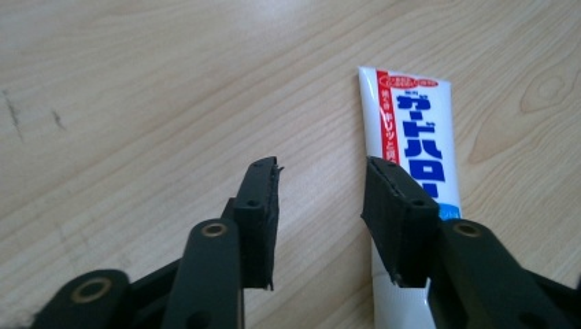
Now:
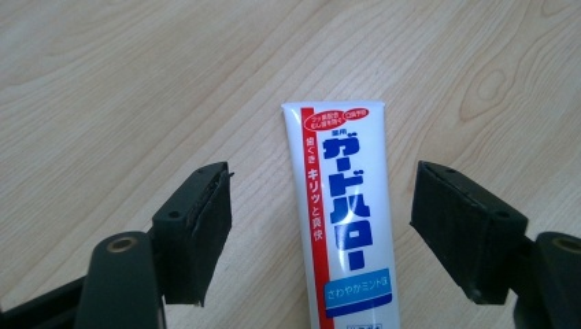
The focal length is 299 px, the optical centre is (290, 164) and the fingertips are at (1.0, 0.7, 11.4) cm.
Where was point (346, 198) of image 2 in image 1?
[420, 141]
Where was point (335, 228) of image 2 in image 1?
[409, 161]
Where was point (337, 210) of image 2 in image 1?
[411, 148]
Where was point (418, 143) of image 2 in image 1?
[480, 123]
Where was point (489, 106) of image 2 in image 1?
[549, 104]
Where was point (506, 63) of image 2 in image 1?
[564, 72]
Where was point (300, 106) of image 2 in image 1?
[376, 69]
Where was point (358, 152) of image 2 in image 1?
[429, 109]
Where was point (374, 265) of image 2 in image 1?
[446, 199]
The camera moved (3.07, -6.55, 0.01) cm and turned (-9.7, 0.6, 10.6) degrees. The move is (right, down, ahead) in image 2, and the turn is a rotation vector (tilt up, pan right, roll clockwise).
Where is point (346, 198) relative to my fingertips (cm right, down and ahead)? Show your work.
Match in image 1: (420, 141)
Lens distortion: small
Corrected for the turn = (420, 141) rotated by (9.7, -0.6, -10.6) degrees = (409, 65)
Parallax in y = 65 - 198 = -133 px
Pixels from centre = 65 - 164 = -99 px
Depth = (focal length * move down - pixels from centre * move ahead) / parallax = (299 * (-6.55) - (-99) * 0.01) / (-133) = (-1958.45 - (-0.99)) / (-133) = -1957.46 / (-133) = 14.7 cm
Right of the camera = (x - centre x) * depth / focal length = (346 - 290) * 14.7 / 299 = 2.8 cm
Down from the camera = (y - centre y) * depth / focal length = (198 - 164) * 14.7 / 299 = 1.7 cm
Offset = (right, down, depth) - fingertips = (2.8, 1.7, 14.7) - (1.0, 0.7, 11.4) = (1.8, 1.0, 3.3) cm
Between the fingers? no
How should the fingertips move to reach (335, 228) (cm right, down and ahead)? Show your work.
Match in image 1: (409, 161)
Lens distortion: small
Corrected for the turn = (409, 161) rotated by (9.7, -0.6, -10.6) degrees = (401, 88)
Parallax in y = 88 - 228 = -140 px
Pixels from centre = 88 - 164 = -76 px
Depth = (focal length * move down - pixels from centre * move ahead) / parallax = (299 * (-6.55) - (-76) * 0.01) / (-140) = (-1958.45 - (-0.76)) / (-140) = -1957.69 / (-140) = 14.0 cm
Right of the camera = (x - centre x) * depth / focal length = (335 - 290) * 14.0 / 299 = 2.1 cm
Down from the camera = (y - centre y) * depth / focal length = (228 - 164) * 14.0 / 299 = 3.0 cm
Offset = (right, down, depth) - fingertips = (2.1, 3.0, 14.0) - (1.0, 0.7, 11.4) = (1.1, 2.3, 2.6) cm
Between the fingers? no
